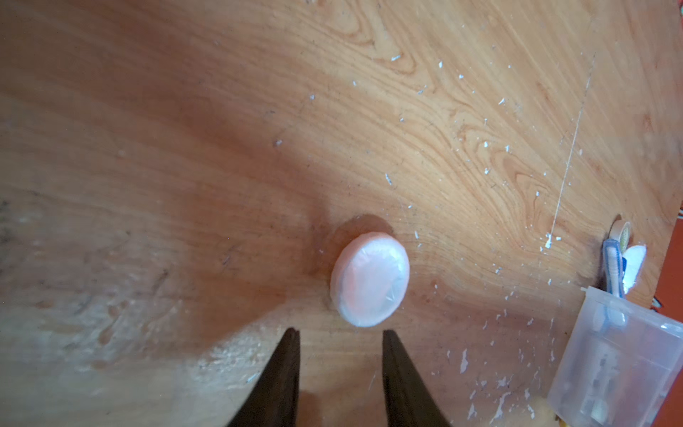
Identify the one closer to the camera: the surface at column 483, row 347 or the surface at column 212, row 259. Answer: The surface at column 212, row 259
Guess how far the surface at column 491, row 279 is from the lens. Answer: 7.6 in
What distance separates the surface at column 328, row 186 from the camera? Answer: 4.5 in
